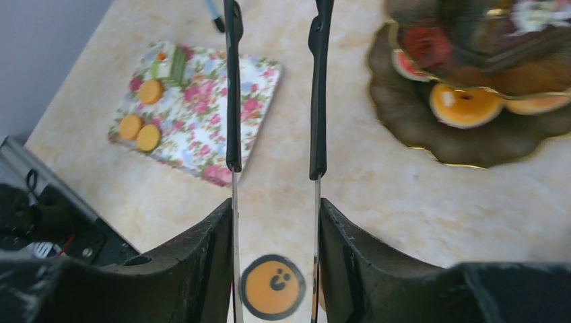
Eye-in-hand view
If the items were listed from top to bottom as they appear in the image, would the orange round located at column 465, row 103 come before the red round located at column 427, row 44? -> no
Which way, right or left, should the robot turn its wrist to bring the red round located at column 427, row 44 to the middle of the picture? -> right
